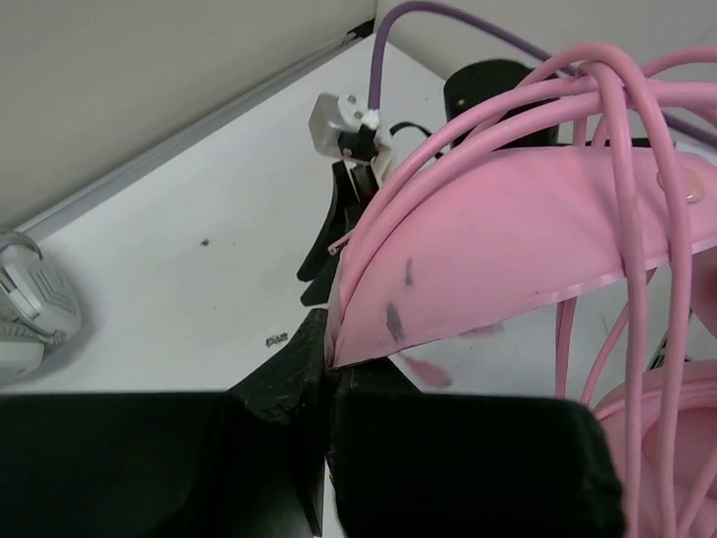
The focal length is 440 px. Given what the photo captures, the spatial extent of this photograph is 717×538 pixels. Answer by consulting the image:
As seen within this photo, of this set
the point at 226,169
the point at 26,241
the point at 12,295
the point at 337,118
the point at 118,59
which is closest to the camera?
the point at 337,118

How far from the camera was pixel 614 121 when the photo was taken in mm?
94

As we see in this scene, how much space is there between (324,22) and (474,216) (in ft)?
2.611

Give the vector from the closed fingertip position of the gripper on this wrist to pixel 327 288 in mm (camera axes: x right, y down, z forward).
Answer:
(-20, -4, 220)

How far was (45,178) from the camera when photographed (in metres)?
0.574

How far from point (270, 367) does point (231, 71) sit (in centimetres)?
70.2

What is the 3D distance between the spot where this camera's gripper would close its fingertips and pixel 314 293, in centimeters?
23.2

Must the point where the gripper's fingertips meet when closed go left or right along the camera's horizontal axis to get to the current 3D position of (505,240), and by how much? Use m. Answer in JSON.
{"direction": "right", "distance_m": 0.038}

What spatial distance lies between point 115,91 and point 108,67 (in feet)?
0.115

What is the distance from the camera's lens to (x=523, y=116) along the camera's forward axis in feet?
0.326

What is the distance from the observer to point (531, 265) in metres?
0.093

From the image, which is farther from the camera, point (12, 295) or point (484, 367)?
point (484, 367)

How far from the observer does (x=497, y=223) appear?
9.9 centimetres

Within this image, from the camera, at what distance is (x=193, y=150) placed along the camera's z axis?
658 millimetres

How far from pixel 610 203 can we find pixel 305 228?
0.541 metres

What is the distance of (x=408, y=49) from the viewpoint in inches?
33.08

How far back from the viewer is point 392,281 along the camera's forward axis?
0.104 metres

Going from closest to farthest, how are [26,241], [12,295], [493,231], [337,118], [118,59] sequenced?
[493,231] → [337,118] → [12,295] → [26,241] → [118,59]

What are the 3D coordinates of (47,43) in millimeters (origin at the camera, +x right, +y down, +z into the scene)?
(-332, -245, 464)

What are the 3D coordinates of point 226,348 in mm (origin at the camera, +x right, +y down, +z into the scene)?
(-159, 90, 530)

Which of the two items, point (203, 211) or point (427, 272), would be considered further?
point (203, 211)

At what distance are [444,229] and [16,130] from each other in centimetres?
59.6

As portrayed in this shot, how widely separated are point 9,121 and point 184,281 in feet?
0.849

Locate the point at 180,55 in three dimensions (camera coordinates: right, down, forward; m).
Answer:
(-0.244, -0.298, 0.598)

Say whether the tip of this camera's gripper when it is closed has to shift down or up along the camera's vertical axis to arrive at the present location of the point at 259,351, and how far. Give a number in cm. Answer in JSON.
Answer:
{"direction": "down", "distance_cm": 7.8}

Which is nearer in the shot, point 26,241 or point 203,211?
point 26,241

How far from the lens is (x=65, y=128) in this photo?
54.4 centimetres
